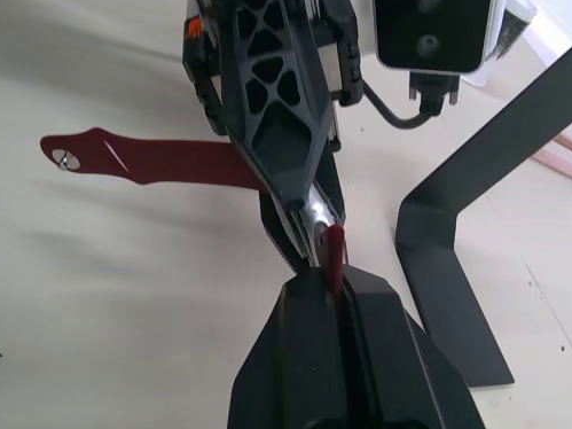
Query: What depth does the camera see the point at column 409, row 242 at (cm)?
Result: 29.3cm.
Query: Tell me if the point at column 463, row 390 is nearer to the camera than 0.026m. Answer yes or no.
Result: No.
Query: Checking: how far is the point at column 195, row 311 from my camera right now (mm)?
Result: 190mm.
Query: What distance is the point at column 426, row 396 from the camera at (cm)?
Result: 6.0cm.
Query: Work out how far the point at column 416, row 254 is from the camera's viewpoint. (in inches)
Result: 11.5in.
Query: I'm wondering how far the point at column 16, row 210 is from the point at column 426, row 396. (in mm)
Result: 177mm.
